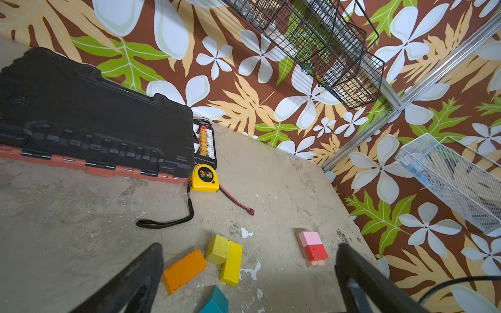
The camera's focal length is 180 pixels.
- the orange brick at x=176, y=276 real width: 3 centimeters.
- distant one of the yellow cube at x=230, y=269, the orange brick at x=176, y=276: The yellow cube.
- Euclidean the black case at x=68, y=113–the yellow cube at x=230, y=269: 32 centimeters.
